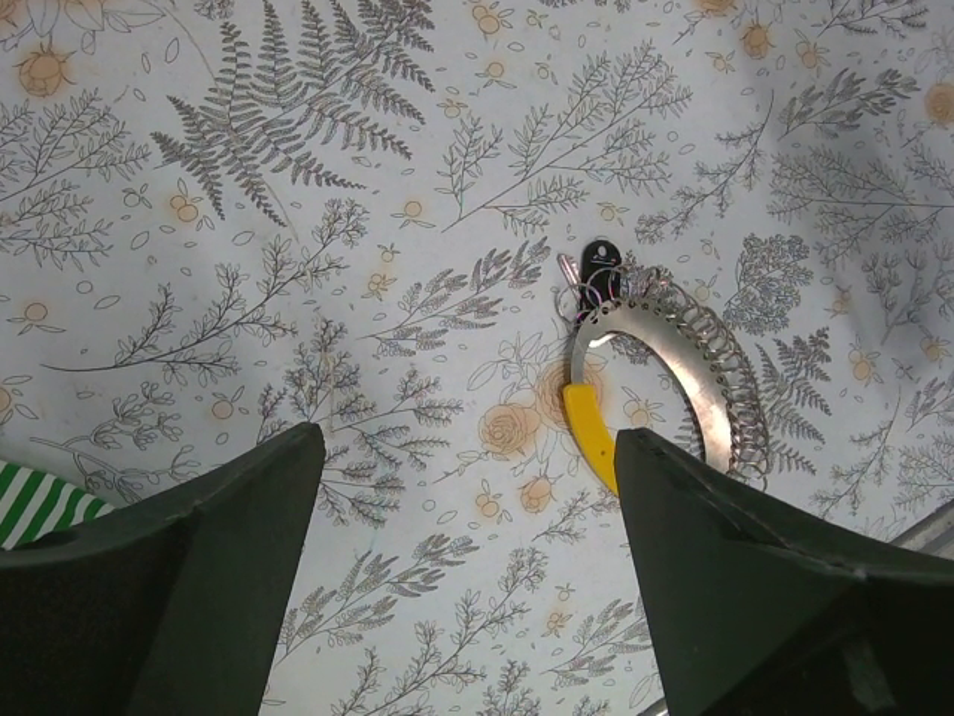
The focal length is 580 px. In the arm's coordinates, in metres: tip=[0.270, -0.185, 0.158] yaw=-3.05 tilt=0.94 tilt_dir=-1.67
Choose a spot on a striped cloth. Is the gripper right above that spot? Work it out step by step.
Striped cloth: at (40, 503)
Where the gripper would land: (396, 415)
Gap right in the image ≈ -0.154 m
Gap up in the image ≈ -0.036 m
Image right, in the arm's axes = (cos(yaw), sin(yaw)) = (cos(-3.05), sin(-3.05)) = (-0.996, -0.091)
Image up, in the arm's axes = (-sin(yaw), cos(yaw)) = (0.091, -0.996)
Move = gap right × image right + gap up × image up = -0.154 × (-0.996, -0.091) + (-0.036) × (0.091, -0.996) = (0.150, 0.050) m
New position = tip + move = (0.270, -0.185) + (0.150, 0.050) = (0.420, -0.135) m
Distance to move = √(0.150² + 0.050²) = 0.158 m
Lined up (within 0.02 m)? 0.158 ≥ 0.02, so no
